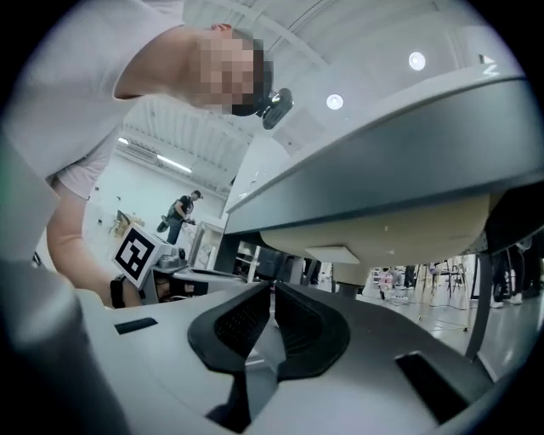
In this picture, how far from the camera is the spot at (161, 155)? 2.82 m
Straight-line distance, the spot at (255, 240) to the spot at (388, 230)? 0.39 m
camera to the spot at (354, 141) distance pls 0.10 m
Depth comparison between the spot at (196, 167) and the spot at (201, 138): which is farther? the spot at (196, 167)
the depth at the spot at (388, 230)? 0.11 m
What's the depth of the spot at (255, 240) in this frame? 0.44 m
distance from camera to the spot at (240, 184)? 1.79 m
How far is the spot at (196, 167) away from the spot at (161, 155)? 1.12 m
